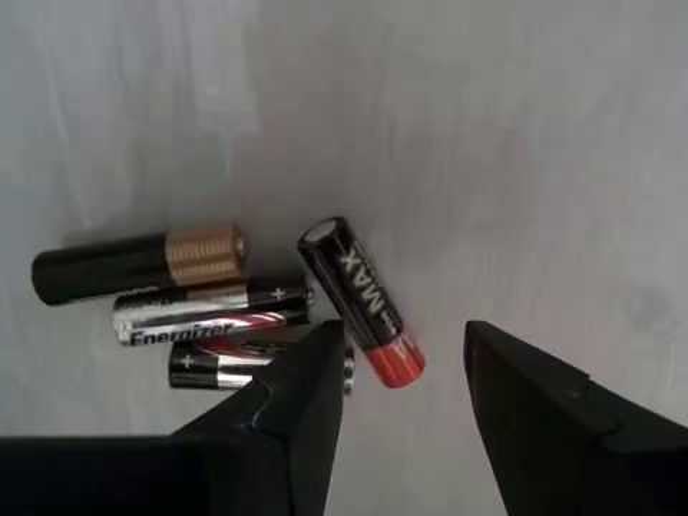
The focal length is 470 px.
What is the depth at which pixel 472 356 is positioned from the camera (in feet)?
0.32

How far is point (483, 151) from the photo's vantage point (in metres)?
0.12

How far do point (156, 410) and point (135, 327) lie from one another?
39 millimetres

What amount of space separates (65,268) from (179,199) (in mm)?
32

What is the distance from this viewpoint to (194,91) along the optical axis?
11.3 centimetres

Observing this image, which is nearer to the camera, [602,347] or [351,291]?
[351,291]

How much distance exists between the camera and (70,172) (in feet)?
0.39

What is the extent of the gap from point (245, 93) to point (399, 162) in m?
0.04

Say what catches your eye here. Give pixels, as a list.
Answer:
- copper band (205, 255)

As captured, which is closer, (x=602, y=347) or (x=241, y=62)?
(x=241, y=62)

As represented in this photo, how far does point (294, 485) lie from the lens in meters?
0.06

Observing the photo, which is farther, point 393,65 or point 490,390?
point 393,65

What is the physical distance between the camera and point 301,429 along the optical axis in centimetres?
6.3

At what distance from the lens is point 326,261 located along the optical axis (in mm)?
115

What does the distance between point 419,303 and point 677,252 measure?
7.8cm

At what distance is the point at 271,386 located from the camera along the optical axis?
0.07 metres

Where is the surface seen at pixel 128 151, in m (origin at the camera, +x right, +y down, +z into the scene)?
(-0.054, -0.027, 0.117)

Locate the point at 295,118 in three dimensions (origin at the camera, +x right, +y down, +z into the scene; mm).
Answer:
(-12, -35, 116)
